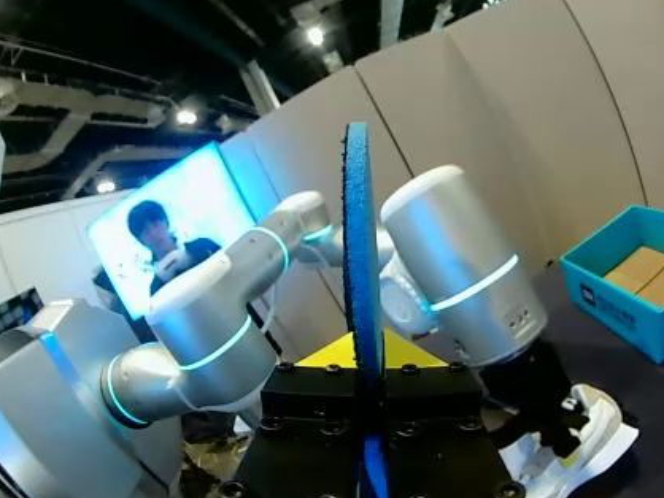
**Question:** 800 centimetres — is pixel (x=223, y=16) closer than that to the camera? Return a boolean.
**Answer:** true

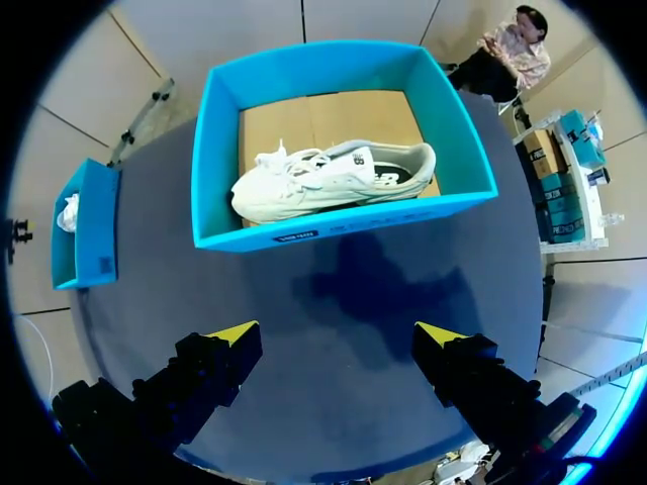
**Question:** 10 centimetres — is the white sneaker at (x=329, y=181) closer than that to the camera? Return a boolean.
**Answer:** false

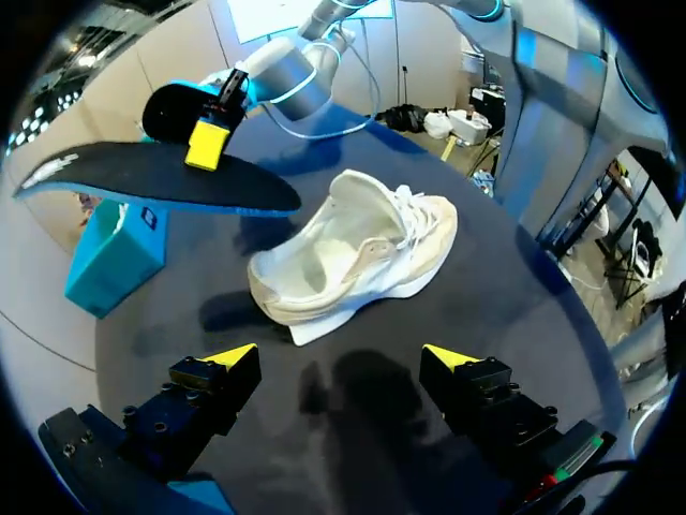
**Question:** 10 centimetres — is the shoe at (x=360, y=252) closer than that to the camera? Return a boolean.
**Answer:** false

